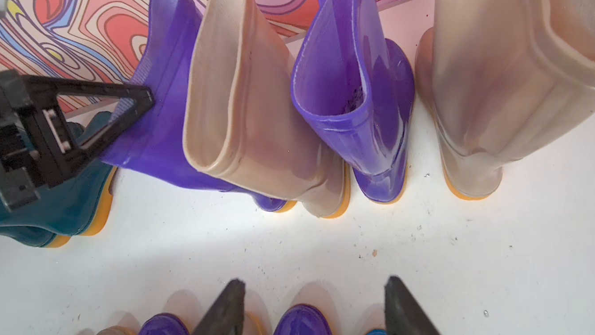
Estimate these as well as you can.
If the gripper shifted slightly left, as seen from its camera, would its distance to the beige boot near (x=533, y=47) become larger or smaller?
Larger.
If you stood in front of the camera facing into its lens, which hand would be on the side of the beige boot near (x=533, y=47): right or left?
Left.
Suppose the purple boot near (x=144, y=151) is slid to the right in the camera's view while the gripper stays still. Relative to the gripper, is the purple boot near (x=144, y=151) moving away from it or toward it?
Toward it.
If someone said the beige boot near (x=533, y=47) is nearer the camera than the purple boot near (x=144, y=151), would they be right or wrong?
Right.
